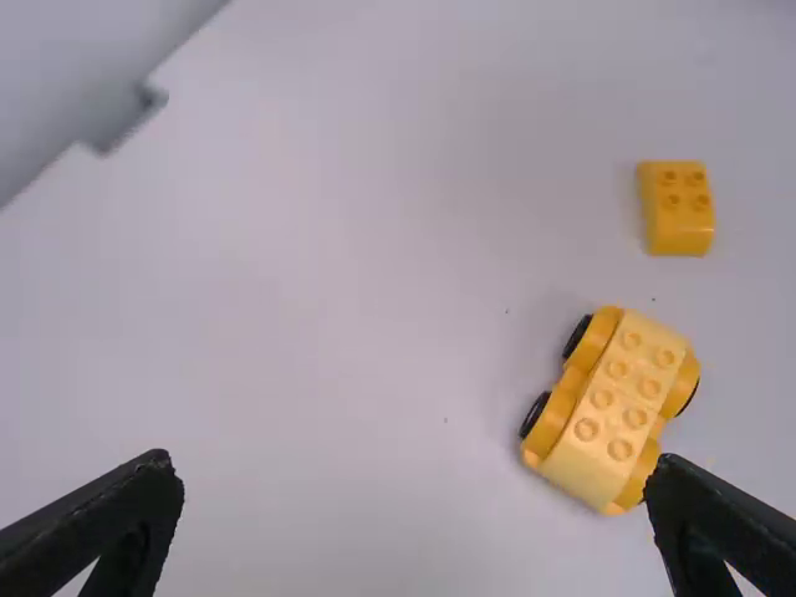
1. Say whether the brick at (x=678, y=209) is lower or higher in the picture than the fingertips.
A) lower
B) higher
B
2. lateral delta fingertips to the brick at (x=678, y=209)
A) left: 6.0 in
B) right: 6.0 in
B
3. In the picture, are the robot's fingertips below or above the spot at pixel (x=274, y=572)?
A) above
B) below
A
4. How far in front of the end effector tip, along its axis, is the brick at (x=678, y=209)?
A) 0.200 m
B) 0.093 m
A
